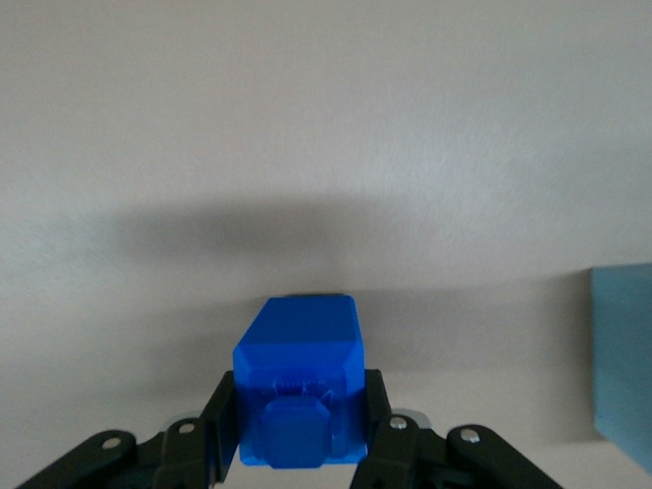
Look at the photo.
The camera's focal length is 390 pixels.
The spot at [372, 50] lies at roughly 0.21 meters from the camera.
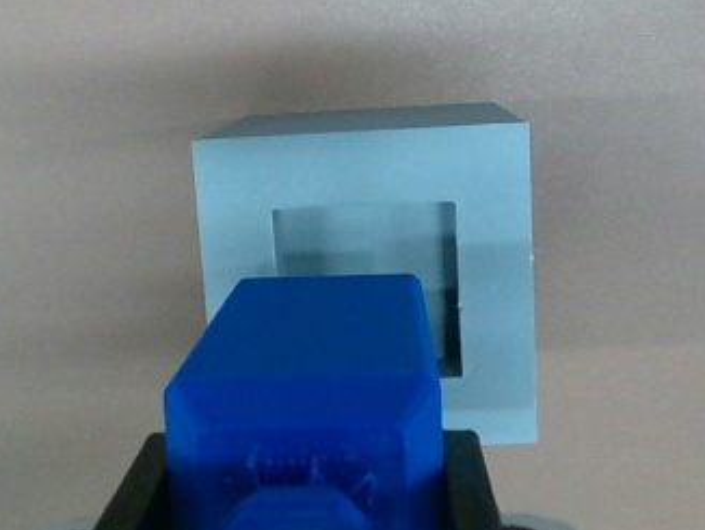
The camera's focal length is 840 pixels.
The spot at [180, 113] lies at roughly 0.30 meters from the camera.
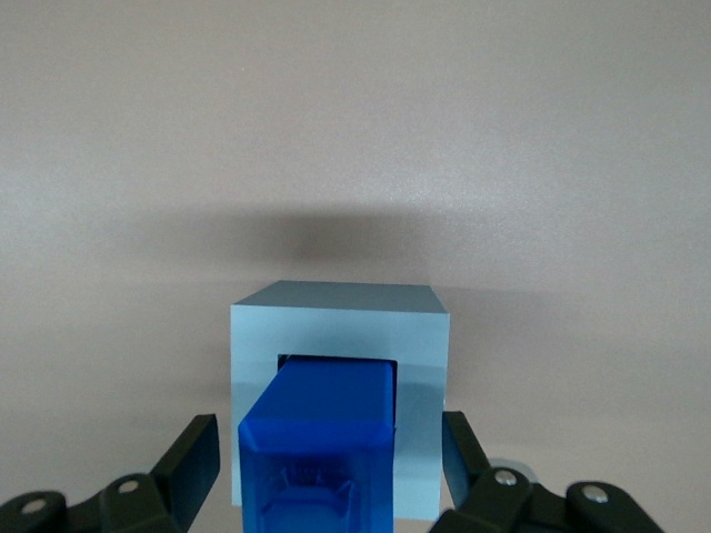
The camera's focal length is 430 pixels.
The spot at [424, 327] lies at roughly 0.18 meters from the camera.
